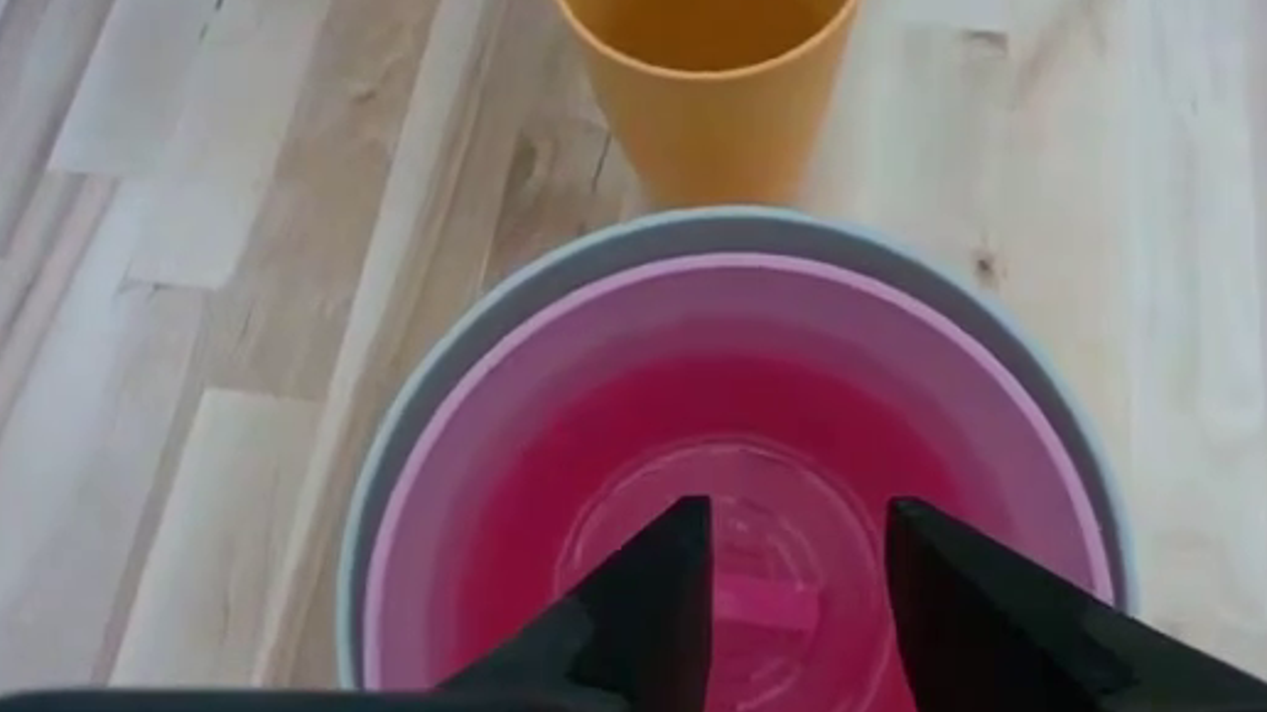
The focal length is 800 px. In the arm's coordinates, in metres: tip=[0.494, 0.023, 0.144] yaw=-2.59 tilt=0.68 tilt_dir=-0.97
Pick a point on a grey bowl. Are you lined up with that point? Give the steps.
Grey bowl: pixel (705, 232)
Spot straight below the gripper: (782, 591)
Offset right in the image ≈ -0.018 m
Offset up in the image ≈ 0.076 m
Image right, in the arm's axes = (cos(yaw), sin(yaw)) = (cos(-2.59), sin(-2.59)) = (-0.852, -0.524)
Image up, in the arm's axes = (-sin(yaw), cos(yaw)) = (0.524, -0.852)
Move = offset right × image right + offset up × image up = -0.018 × (-0.852, -0.524) + 0.076 × (0.524, -0.852) = (0.055, -0.055) m
New position = tip + move = (0.494, 0.023) + (0.055, -0.055) = (0.549, -0.032) m
Distance to move = √(0.055² + (-0.055)²) = 0.078 m
Lined up (within 0.02 m)? 0.078 ≥ 0.02, so no
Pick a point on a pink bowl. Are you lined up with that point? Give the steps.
Pink bowl: pixel (745, 379)
Spot straight below the gripper: (782, 591)
Offset right in the image ≈ -0.009 m
Offset up in the image ≈ 0.048 m
Image right, in the arm's axes = (cos(yaw), sin(yaw)) = (cos(-2.59), sin(-2.59)) = (-0.852, -0.524)
Image up, in the arm's axes = (-sin(yaw), cos(yaw)) = (0.524, -0.852)
Move = offset right × image right + offset up × image up = -0.009 × (-0.852, -0.524) + 0.048 × (0.524, -0.852) = (0.033, -0.036) m
New position = tip + move = (0.494, 0.023) + (0.033, -0.036) = (0.527, -0.013) m
Distance to move = √(0.033² + (-0.036)²) = 0.049 m
Lined up (within 0.02 m)? 0.049 ≥ 0.02, so no
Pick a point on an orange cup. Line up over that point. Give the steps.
Orange cup: pixel (710, 18)
Spot straight below the gripper: (782, 591)
Offset right in the image ≈ -0.020 m
Offset up in the image ≈ 0.170 m
Image right, in the arm's axes = (cos(yaw), sin(yaw)) = (cos(-2.59), sin(-2.59)) = (-0.852, -0.524)
Image up, in the arm's axes = (-sin(yaw), cos(yaw)) = (0.524, -0.852)
Move = offset right × image right + offset up × image up = -0.020 × (-0.852, -0.524) + 0.170 × (0.524, -0.852) = (0.106, -0.134) m
New position = tip + move = (0.494, 0.023) + (0.106, -0.134) = (0.600, -0.111) m
Distance to move = √(0.106² + (-0.134)²) = 0.171 m
Lined up before moving (within 0.02 m)? 0.171 ≥ 0.02, so no
